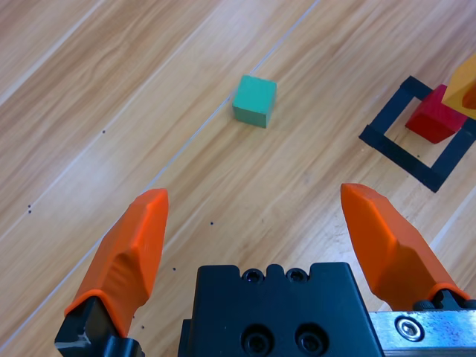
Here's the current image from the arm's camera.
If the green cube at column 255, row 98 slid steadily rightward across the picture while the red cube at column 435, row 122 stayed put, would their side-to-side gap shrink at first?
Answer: yes
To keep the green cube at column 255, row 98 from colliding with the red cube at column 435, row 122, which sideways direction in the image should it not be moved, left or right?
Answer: right
